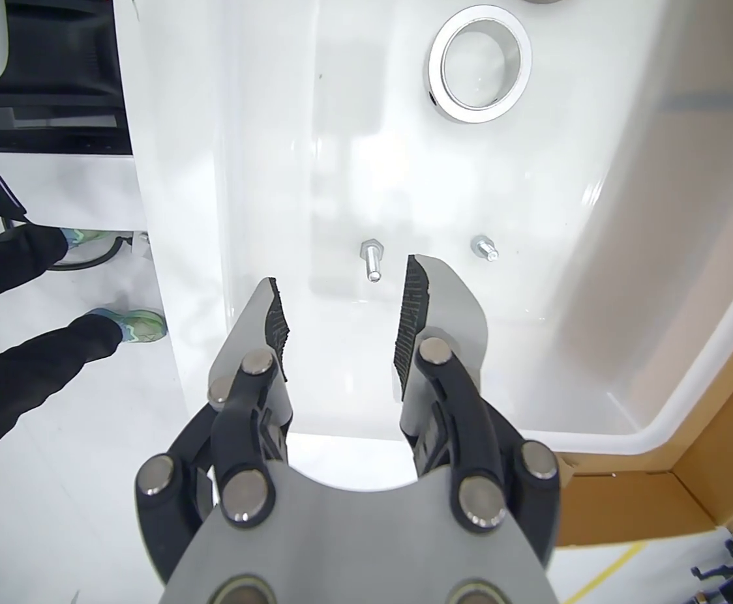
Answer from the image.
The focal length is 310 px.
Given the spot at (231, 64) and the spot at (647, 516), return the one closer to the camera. the spot at (231, 64)
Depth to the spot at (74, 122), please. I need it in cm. Looks like 48.1 centimeters.
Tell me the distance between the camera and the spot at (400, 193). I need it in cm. It's roughly 18.0 centimeters from the lens.
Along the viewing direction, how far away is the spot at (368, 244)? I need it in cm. The spot at (368, 244) sits about 19.3 centimeters away.
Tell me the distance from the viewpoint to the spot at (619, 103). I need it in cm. The camera is 15.3 centimeters from the spot at (619, 103).
